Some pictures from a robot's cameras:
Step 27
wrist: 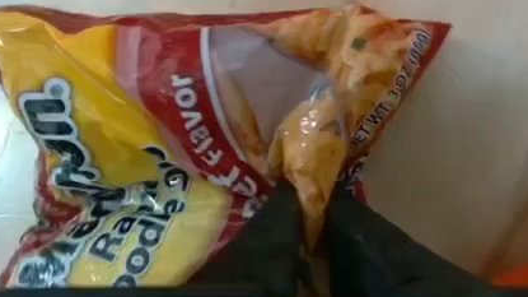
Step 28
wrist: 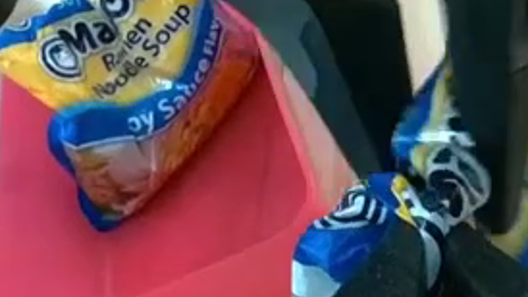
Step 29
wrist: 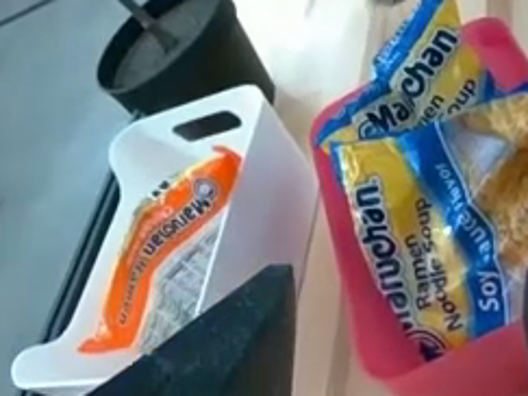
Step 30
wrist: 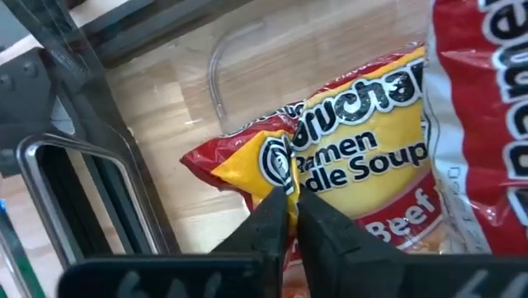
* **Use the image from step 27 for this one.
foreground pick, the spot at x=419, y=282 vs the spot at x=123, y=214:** the spot at x=419, y=282
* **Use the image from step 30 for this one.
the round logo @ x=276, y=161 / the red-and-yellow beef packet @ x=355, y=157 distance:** 3.0 cm
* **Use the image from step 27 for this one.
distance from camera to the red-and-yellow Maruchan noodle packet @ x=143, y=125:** 10.1 cm
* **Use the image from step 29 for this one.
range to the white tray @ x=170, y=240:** 40.4 cm
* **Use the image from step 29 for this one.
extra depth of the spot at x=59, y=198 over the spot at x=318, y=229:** 236.1 cm
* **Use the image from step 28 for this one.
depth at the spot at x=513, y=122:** 11.0 cm
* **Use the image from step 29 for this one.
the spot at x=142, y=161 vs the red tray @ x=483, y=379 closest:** the red tray @ x=483, y=379
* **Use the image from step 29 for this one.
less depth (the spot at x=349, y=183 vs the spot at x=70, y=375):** the spot at x=349, y=183
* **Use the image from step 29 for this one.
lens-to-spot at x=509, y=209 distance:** 30.2 cm
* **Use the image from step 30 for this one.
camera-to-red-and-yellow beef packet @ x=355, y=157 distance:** 10.2 cm
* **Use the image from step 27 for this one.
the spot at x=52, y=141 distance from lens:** 10.6 cm
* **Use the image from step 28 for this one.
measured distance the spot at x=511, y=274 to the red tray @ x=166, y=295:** 15.6 cm
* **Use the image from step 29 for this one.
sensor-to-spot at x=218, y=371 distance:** 7.2 cm
